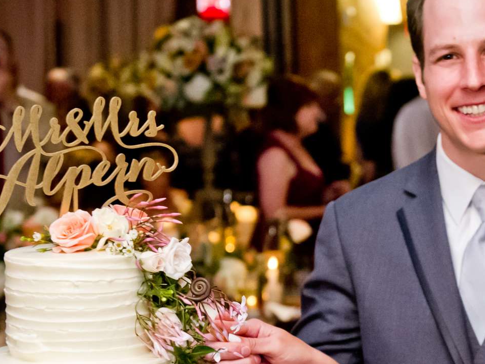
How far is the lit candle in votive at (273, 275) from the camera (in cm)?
530.5
